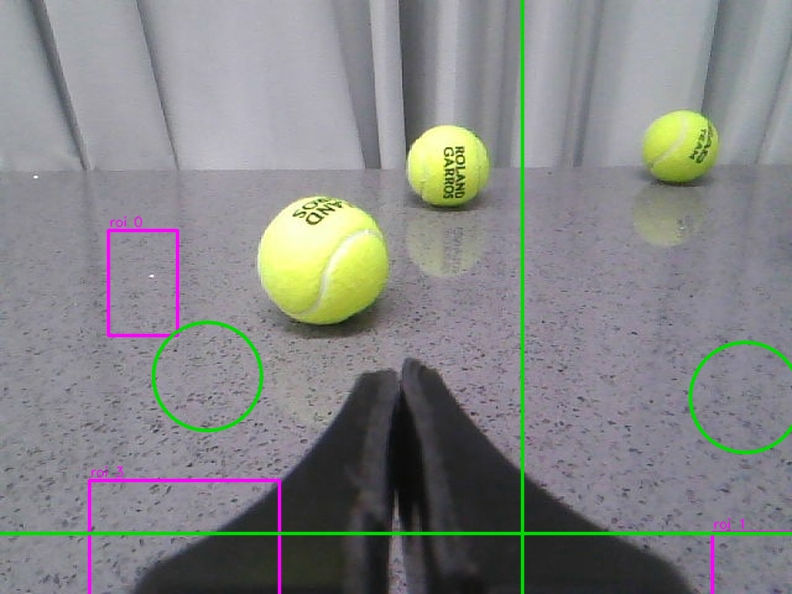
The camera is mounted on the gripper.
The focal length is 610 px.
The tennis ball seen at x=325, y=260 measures 6.9 cm across.
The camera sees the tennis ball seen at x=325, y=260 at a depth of 29.8 cm.
